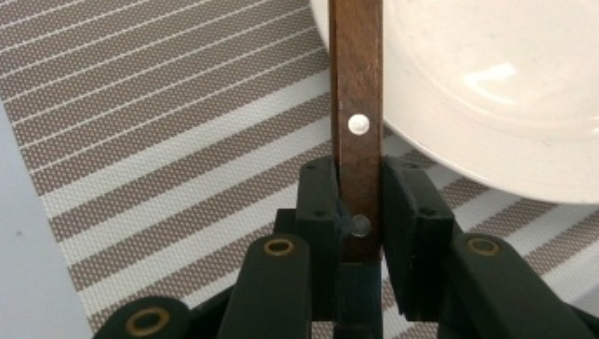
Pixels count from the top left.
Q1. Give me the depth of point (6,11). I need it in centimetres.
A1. 19.7 centimetres

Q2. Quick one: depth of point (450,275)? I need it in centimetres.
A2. 6.9 centimetres

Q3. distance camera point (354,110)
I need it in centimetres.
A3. 9.6 centimetres

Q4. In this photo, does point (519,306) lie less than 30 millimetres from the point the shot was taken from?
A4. No

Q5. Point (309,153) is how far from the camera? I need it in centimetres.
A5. 17.9 centimetres

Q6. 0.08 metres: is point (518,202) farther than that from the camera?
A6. Yes

